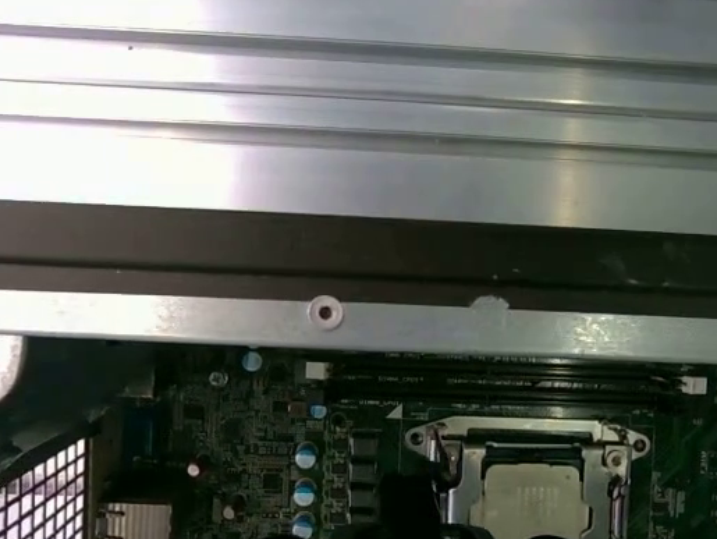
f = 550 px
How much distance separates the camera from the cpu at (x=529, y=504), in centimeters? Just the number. 21.9
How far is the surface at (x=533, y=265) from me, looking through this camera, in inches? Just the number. 3.0
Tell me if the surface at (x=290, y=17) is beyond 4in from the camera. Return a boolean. True
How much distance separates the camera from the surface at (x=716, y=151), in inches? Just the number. 10.1
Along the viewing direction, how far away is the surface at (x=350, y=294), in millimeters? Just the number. 77
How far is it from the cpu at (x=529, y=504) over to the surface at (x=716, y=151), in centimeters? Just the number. 18.6
